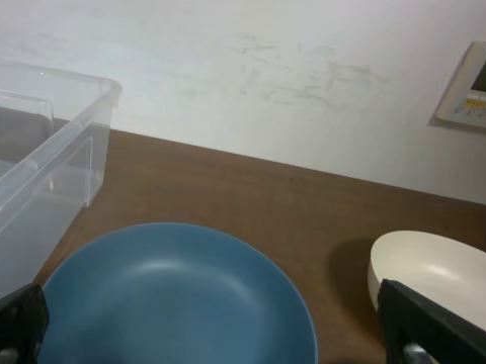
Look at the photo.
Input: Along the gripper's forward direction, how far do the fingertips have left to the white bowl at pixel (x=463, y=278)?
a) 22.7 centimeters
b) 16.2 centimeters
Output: a
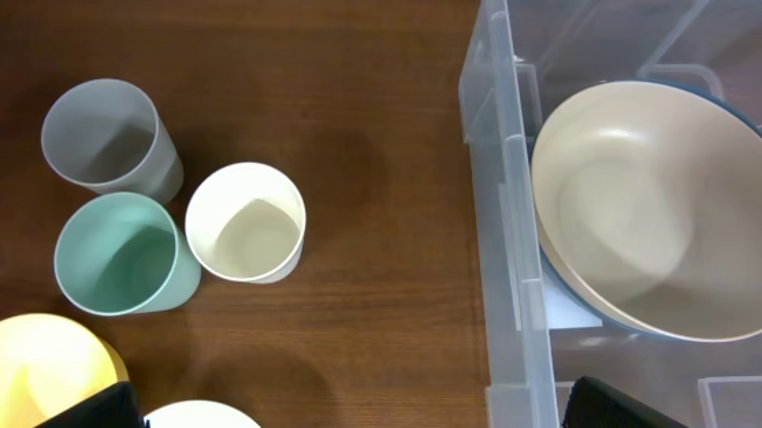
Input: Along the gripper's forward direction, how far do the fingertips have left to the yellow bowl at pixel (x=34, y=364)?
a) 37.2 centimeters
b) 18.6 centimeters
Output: b
